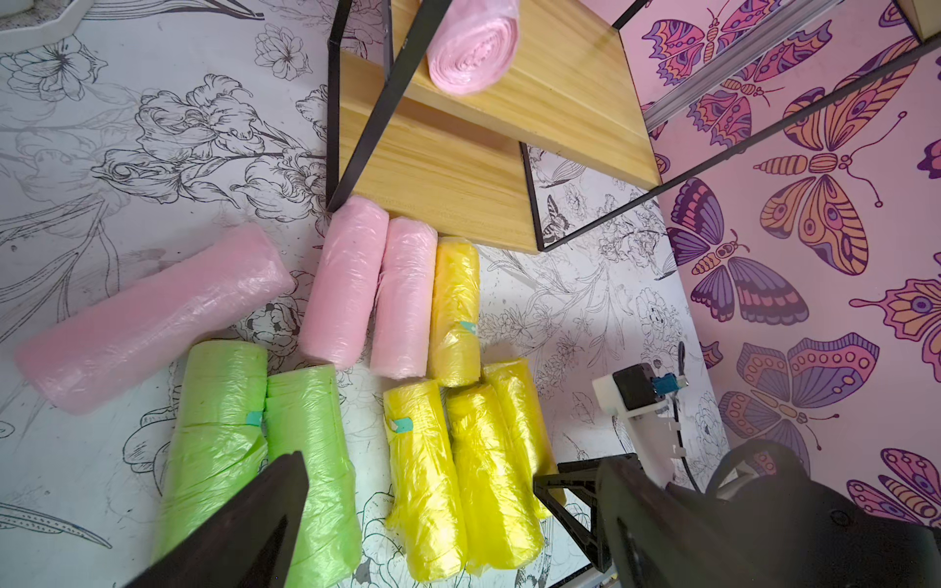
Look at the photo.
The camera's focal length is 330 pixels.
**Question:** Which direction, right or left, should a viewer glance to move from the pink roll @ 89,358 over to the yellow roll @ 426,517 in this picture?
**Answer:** right

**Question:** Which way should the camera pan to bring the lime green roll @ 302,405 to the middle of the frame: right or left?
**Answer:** left

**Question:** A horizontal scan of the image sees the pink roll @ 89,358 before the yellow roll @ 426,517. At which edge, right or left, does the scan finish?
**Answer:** right

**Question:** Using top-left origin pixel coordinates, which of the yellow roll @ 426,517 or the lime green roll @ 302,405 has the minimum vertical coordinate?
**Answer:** the lime green roll

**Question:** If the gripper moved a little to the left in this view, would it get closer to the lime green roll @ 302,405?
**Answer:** yes

